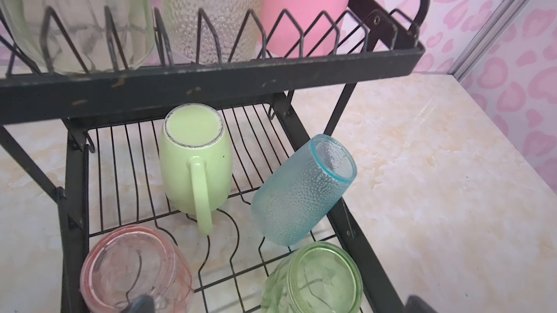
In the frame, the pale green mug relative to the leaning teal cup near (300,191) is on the left.
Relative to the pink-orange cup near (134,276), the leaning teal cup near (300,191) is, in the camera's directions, 0.129 m to the right, 0.051 m up and 0.071 m forward.
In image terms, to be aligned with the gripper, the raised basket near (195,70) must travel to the right.
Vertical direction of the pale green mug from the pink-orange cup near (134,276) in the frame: up
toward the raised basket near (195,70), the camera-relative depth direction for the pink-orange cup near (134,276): closer
